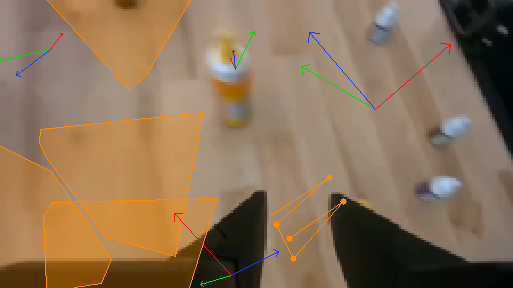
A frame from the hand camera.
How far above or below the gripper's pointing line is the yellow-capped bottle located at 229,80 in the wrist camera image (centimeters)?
Nudge it 3.8 cm up.
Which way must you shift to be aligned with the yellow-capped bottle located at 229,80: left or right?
Pretty sure it's left.
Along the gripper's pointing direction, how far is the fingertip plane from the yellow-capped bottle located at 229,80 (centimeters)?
Roughly 11.6 cm.
